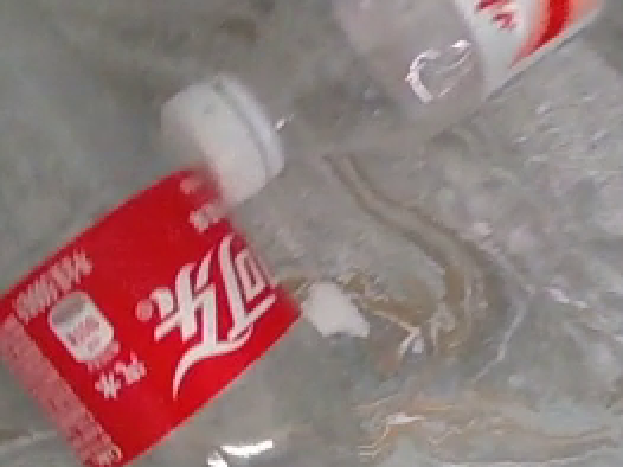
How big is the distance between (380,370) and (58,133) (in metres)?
0.115

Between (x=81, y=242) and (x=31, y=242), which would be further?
(x=31, y=242)

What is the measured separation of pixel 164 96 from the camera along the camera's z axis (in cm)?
27.5

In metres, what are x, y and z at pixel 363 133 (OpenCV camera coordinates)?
(0.014, -0.027, 0.251)

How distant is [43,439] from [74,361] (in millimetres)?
60

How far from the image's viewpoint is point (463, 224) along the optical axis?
0.961 feet

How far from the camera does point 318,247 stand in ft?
0.918

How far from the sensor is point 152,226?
20.7cm

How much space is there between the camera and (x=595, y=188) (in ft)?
1.008

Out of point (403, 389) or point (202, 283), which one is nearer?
point (202, 283)

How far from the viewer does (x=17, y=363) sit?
0.210 m

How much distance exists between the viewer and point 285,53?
0.242m

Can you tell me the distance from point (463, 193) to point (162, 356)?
12.8 cm

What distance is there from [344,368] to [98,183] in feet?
0.288

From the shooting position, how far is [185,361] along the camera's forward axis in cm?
20.3

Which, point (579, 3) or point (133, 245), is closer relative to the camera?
point (133, 245)

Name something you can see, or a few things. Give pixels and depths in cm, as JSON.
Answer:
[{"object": "red-labelled bottle", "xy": [155, 342], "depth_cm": 20.2}]

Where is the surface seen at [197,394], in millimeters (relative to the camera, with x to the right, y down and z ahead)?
(-24, 34, 203)
